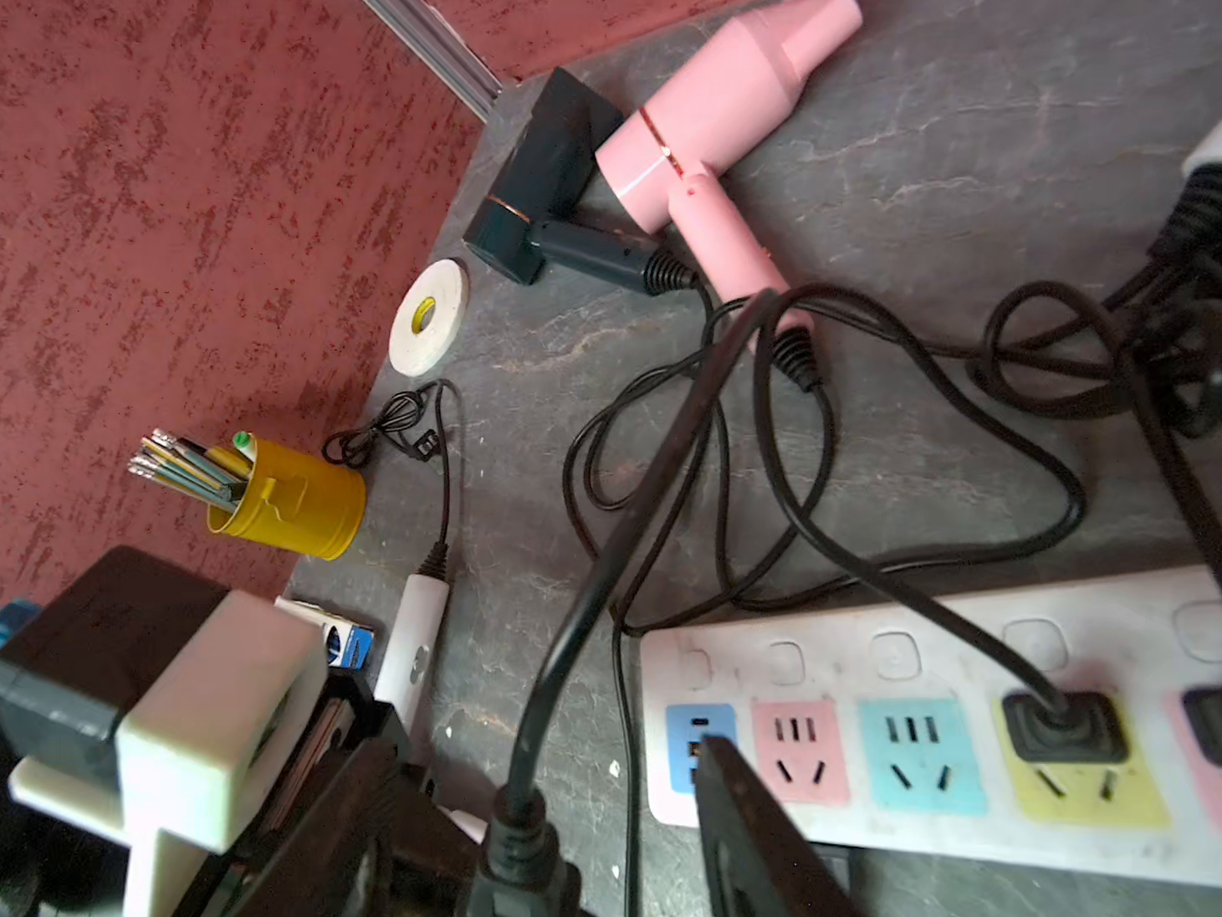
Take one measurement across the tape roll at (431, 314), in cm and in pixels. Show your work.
Real size ≈ 12.3 cm
Opposite edges: (402, 373), (457, 262)
Size in pixels = sqrt((457 - 402)^2 + (373 - 262)^2) = 124 px
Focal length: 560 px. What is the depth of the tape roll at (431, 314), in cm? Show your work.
Distance from the camera = focal length * real size / size in pixels = 560 * 12.3 / 124 = 55.5 cm
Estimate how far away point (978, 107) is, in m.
0.286
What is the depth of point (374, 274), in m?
0.693
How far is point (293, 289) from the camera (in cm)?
63.8
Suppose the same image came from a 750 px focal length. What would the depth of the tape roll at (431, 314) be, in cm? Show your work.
Distance from the camera = focal length * real size / size in pixels = 750 * 12.3 / 124 = 74.4 cm
